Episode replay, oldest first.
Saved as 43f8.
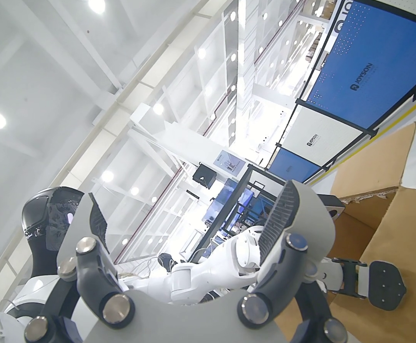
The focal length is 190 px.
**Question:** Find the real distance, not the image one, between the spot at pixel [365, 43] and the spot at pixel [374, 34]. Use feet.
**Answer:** ~0.3 ft

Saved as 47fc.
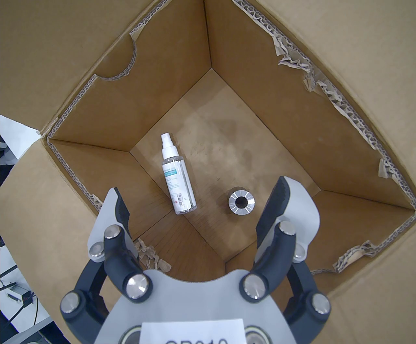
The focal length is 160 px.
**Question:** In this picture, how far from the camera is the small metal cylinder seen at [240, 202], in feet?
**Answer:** About 0.8 ft from the camera.

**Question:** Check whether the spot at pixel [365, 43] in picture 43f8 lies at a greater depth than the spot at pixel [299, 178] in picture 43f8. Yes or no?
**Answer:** no

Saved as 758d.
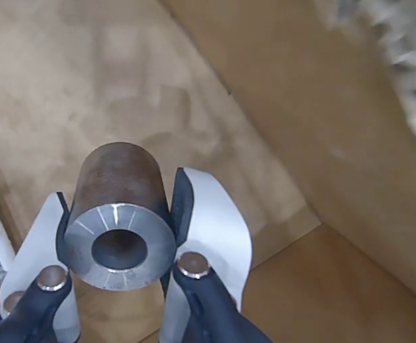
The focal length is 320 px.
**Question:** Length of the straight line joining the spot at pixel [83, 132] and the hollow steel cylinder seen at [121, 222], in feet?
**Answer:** Somewhere around 0.4 ft.

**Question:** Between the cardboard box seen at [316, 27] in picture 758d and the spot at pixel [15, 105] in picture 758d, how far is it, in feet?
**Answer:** About 0.6 ft, straight-line.

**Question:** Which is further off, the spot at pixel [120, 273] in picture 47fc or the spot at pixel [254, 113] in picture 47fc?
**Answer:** I think the spot at pixel [254, 113] in picture 47fc.

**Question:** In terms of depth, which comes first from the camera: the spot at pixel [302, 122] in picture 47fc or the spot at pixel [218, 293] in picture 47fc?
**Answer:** I'd say the spot at pixel [218, 293] in picture 47fc.

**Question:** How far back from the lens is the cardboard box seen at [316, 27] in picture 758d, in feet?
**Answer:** That's 0.3 ft.

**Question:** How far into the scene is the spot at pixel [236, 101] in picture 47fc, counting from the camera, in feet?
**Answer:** The spot at pixel [236, 101] in picture 47fc sits about 0.9 ft away.

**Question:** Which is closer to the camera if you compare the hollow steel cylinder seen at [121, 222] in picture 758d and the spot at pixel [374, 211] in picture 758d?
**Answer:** The hollow steel cylinder seen at [121, 222] in picture 758d, it seems.

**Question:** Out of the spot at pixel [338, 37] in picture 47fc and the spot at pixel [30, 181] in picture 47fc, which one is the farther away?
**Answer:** Looks like the spot at pixel [30, 181] in picture 47fc.

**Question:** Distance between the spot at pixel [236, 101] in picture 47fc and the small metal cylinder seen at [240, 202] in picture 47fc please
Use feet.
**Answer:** Just about 0.6 ft.

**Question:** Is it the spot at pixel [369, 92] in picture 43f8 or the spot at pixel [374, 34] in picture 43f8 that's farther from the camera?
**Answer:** The spot at pixel [369, 92] in picture 43f8 is farther.

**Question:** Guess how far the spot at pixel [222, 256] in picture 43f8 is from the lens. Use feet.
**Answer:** Depth: 1.5 ft.

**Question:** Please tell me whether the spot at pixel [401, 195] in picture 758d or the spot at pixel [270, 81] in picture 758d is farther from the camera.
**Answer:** The spot at pixel [270, 81] in picture 758d is the farther one.

